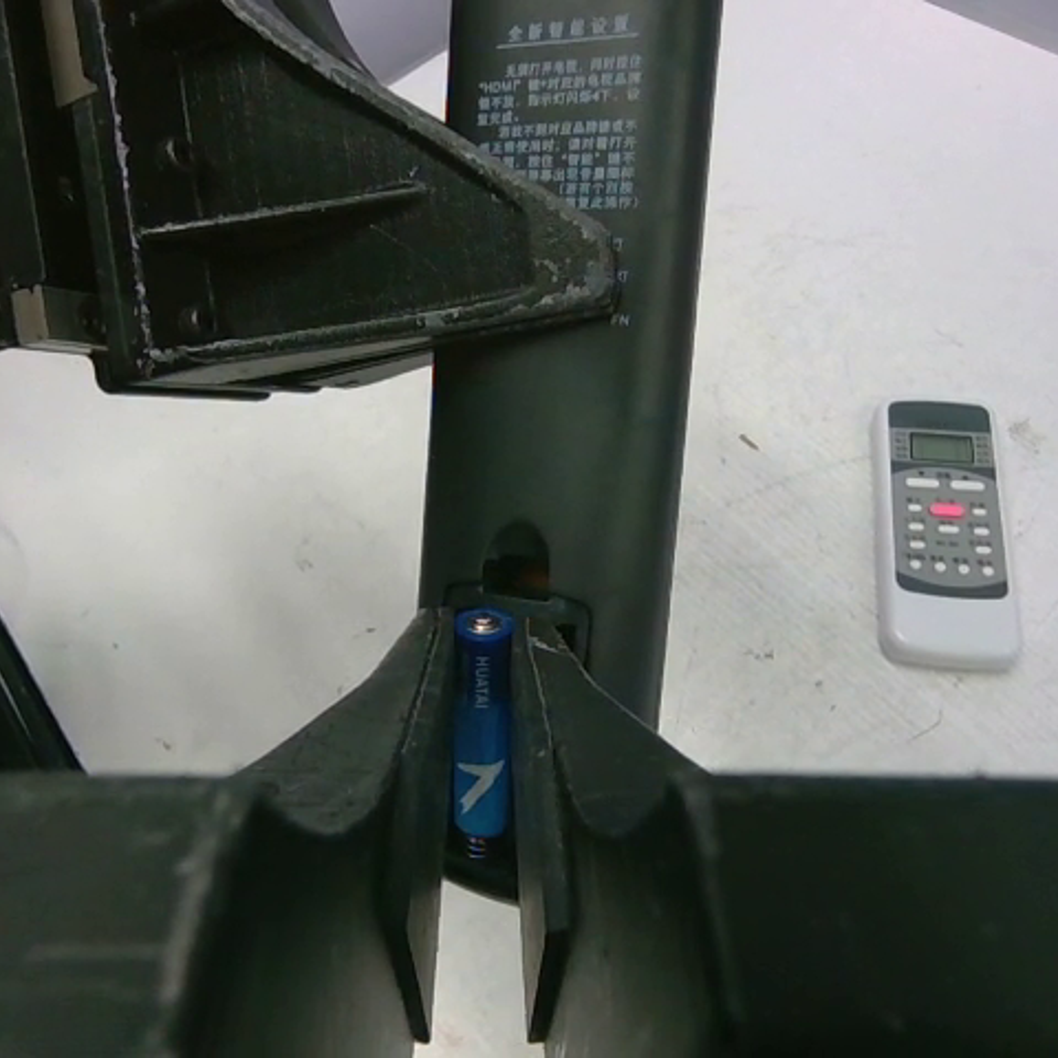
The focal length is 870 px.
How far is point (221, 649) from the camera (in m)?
0.42
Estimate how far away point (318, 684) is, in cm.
40.4
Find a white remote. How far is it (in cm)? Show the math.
Pixel: (940, 490)
Edge pixels: (879, 538), (1007, 533)
Size in pixels = √((1007 - 879)² + (538 - 533)²) = 128 px
Physical size ≈ 5.2 cm
Depth = focal length × physical size / size in pixels = 870 × 5.2 / 128 = 35.3 cm
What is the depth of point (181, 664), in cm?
42.0
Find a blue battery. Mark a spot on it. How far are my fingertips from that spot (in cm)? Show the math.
Where the fingertips would meet: at (480, 635), depth ≈ 14.9 cm
Blue battery: at (481, 629), depth ≈ 14.2 cm
Ahead = object depth - fingertip depth = 14.2 - 14.9 = -0.7 cm
Right of the fingertips ≈ 0.0 cm
Down from the fingertips ≈ -0.2 cm
Distance = √(ahead² + right² + down²) = √((-0.7)² + 0.0² + (-0.2)²) = 0.7 cm
